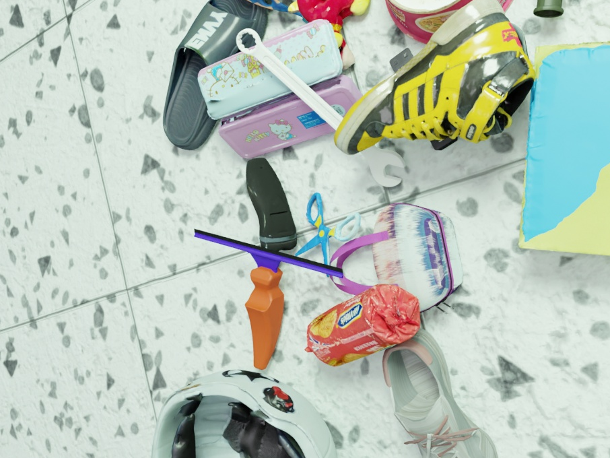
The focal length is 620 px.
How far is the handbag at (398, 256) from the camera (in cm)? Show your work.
Edges: (329, 259), (460, 259)
True size parallel to the image plane ≈ 16.6 cm
Size in pixels = 460 - 329 = 131 px
Depth = focal length * true size / size in pixels = 620 * 16.6 / 131 = 78.6 cm
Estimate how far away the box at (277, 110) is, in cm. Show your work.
Edges: (209, 116), (341, 60)
True size parallel to the image plane ≈ 19.1 cm
Size in pixels = sqrt((341 - 209)^2 + (116 - 60)^2) = 143 px
Depth = focal length * true size / size in pixels = 620 * 19.1 / 143 = 82.8 cm
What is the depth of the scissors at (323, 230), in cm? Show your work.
Edges: (318, 192), (299, 257)
True size parallel to the image plane ≈ 9.0 cm
Size in pixels = sqrt((318 - 299)^2 + (257 - 192)^2) = 68 px
Depth = focal length * true size / size in pixels = 620 * 9.0 / 68 = 82.1 cm
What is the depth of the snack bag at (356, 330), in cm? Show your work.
Edges: (305, 348), (419, 304)
True size parallel to the image plane ≈ 15.1 cm
Size in pixels = sqrt((419 - 305)^2 + (348 - 304)^2) = 122 px
Depth = focal length * true size / size in pixels = 620 * 15.1 / 122 = 76.7 cm
